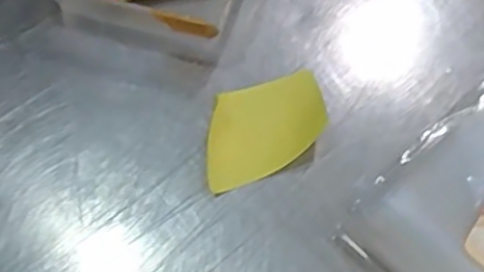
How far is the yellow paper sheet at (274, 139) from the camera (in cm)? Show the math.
Edge pixels: (205, 148), (327, 113)
True size ~ 11.2 cm
Apparent size = sqrt((327 - 205)**2 + (148 - 113)**2) = 127 px
Focal length ~ 690 px
Distance = focal length * true size / apparent size = 690 * 11.2 / 127 = 60.9 cm
